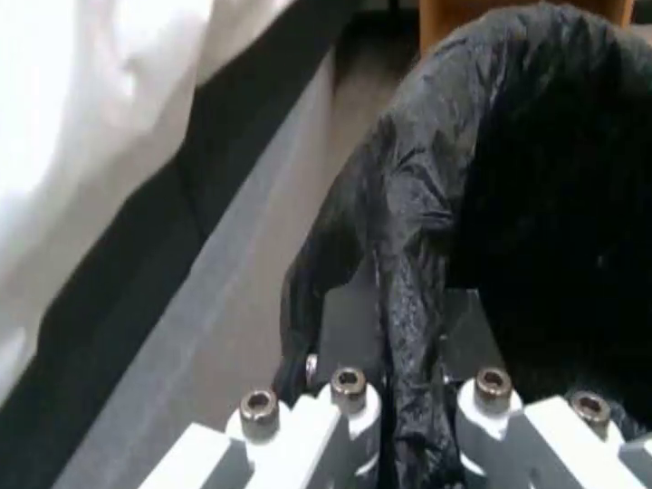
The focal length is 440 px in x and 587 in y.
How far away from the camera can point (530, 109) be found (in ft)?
0.504

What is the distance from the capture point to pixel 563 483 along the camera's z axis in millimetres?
67

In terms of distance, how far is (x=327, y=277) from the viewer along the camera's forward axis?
0.149m

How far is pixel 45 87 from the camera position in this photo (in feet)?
0.674

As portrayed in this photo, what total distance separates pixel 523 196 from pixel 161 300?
30.5 cm

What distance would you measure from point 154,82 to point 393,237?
0.690ft

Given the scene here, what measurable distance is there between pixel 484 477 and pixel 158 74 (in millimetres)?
255

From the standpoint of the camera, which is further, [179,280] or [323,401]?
[179,280]

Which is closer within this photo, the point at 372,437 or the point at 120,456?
the point at 372,437

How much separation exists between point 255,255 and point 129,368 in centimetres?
15.5

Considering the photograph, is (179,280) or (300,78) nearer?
(179,280)

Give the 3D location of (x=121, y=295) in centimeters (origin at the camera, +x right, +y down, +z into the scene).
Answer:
(-15.1, 2.9, 34.0)

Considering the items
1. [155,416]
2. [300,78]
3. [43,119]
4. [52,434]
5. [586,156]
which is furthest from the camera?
[300,78]

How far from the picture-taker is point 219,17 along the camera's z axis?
1.101ft

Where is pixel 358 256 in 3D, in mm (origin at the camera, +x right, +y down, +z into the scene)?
(10, 3, 136)

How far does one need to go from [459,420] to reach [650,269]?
14.9 centimetres

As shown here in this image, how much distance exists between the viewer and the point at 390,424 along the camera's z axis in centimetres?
9.4

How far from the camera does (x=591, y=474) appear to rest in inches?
2.53

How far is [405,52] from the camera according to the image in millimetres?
1166

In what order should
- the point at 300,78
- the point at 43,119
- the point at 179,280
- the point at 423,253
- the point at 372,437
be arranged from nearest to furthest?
1. the point at 372,437
2. the point at 423,253
3. the point at 43,119
4. the point at 179,280
5. the point at 300,78

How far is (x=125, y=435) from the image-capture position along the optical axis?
1.072ft

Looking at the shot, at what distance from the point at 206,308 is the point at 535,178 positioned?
0.306 metres

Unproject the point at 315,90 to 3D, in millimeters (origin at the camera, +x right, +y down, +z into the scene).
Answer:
(-14, -176, 692)
